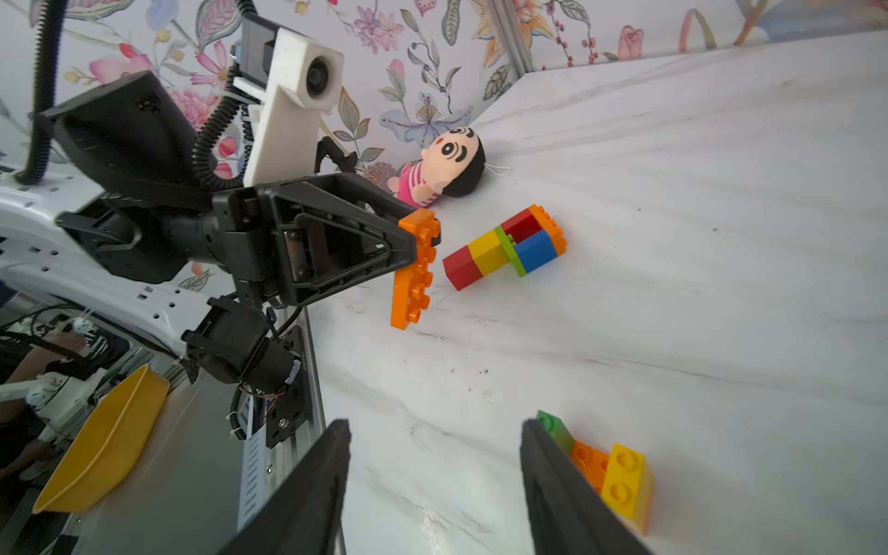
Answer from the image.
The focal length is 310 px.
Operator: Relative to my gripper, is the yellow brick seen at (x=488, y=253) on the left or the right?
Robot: right
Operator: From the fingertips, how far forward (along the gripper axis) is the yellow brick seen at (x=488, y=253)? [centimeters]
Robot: ~27.9 centimeters
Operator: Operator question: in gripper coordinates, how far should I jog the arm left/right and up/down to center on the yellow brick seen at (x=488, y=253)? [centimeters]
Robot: right 6.3 centimeters / down 6.6 centimeters
